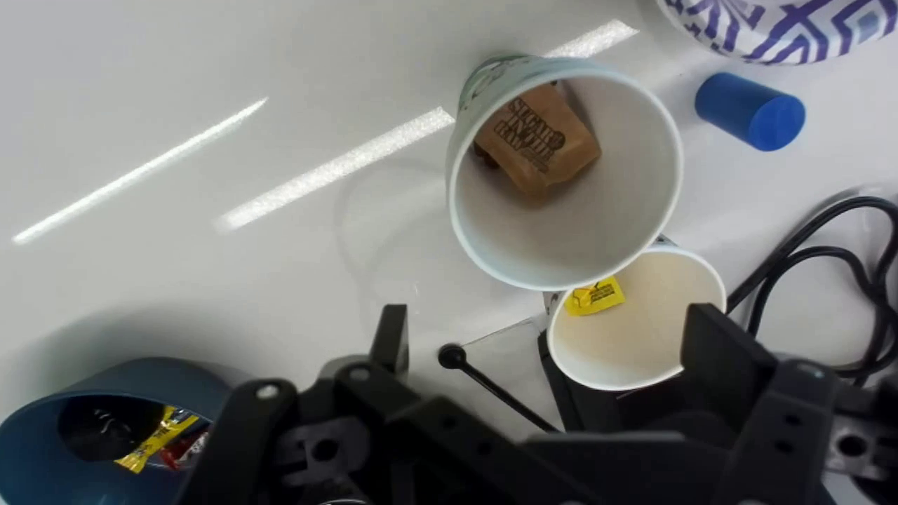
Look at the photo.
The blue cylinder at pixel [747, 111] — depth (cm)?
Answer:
26.5 centimeters
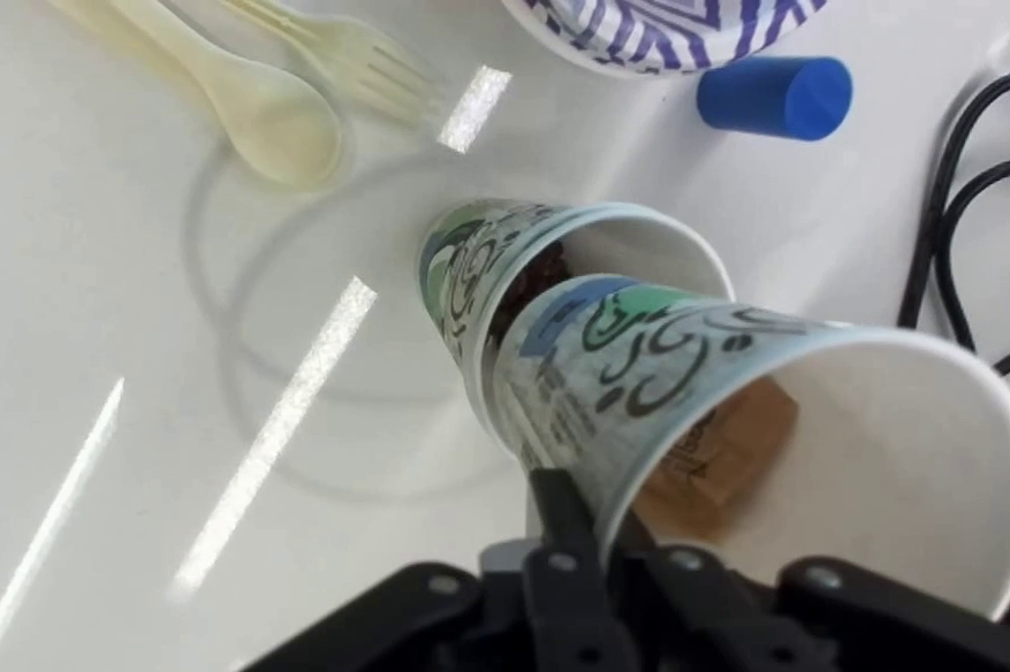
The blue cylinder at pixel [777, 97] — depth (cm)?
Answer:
31.3 centimeters
